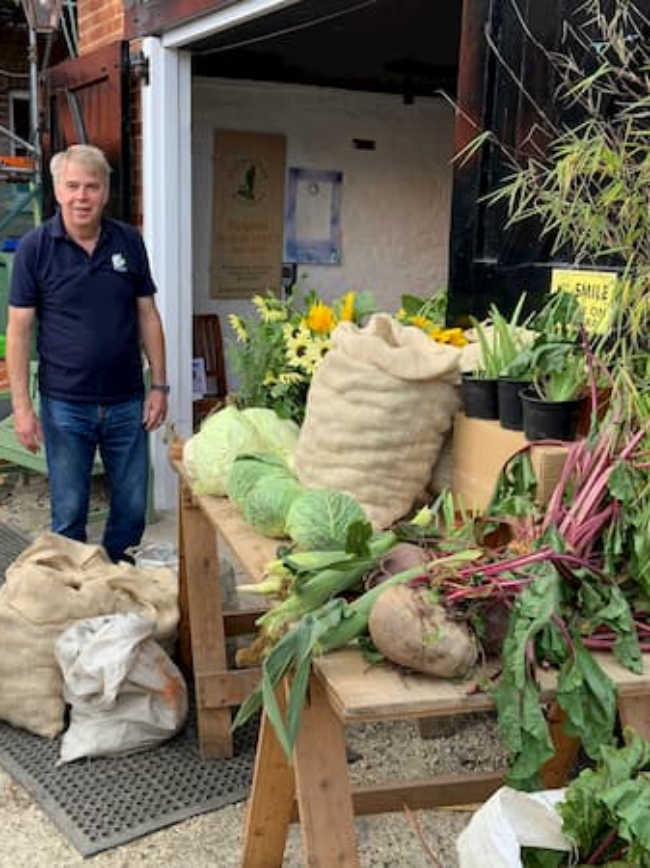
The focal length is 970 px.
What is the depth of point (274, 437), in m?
2.756
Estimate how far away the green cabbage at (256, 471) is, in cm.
246.3
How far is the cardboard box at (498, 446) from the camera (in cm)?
221.5
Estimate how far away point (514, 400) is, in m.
2.129
